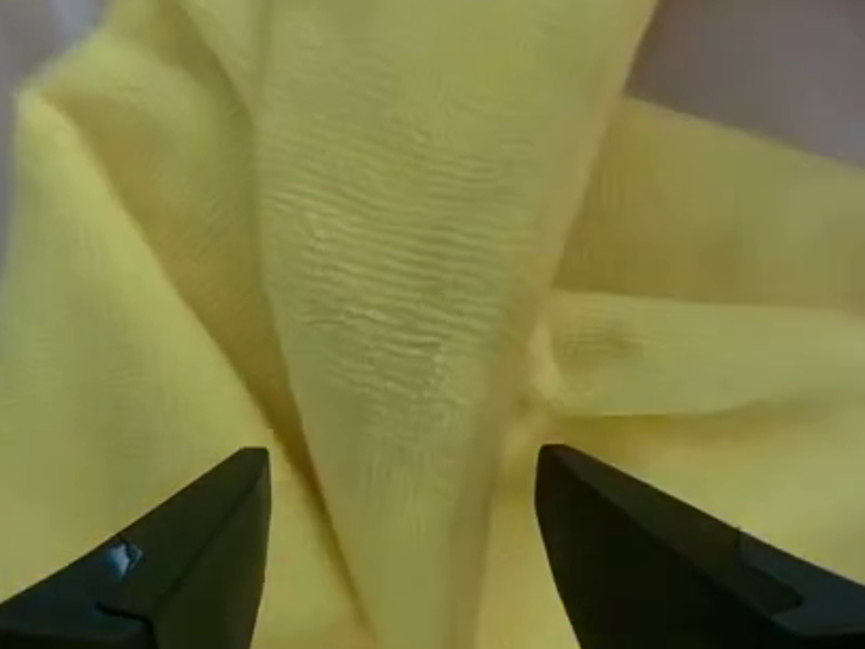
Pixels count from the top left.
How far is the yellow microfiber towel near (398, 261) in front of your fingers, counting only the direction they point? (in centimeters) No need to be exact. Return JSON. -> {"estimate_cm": 1}
